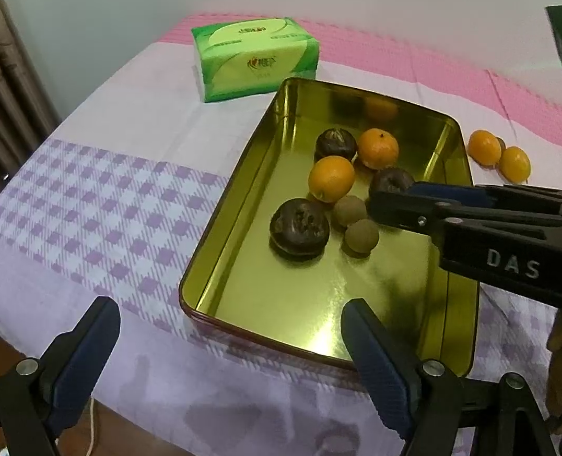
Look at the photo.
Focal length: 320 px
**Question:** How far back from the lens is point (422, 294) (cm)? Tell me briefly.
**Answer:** Close to 23 cm.

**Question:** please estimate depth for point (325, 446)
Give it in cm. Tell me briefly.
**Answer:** Roughly 17 cm.

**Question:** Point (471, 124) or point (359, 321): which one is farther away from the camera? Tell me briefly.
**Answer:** Looks like point (471, 124).

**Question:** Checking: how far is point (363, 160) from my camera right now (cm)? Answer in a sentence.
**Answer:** I'd estimate 28 cm.

